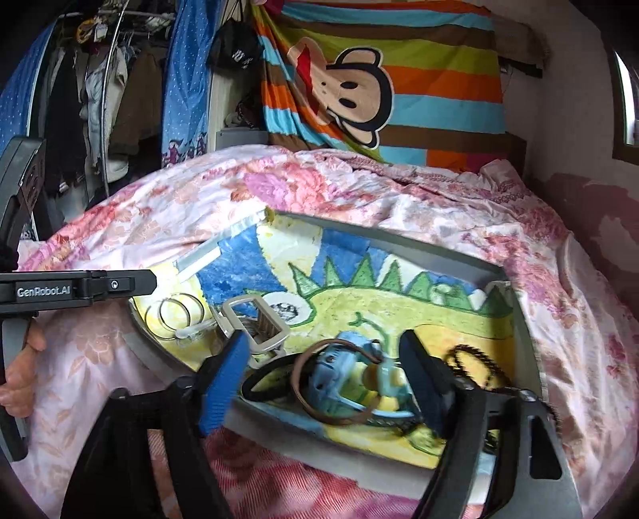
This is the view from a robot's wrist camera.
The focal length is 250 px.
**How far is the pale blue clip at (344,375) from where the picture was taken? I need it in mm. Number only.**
133

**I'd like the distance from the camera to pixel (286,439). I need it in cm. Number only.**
12.8

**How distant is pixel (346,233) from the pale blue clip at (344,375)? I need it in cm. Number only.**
22.3

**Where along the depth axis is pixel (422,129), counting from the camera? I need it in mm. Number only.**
1189

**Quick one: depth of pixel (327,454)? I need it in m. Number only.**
0.120

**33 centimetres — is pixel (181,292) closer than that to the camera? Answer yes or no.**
yes

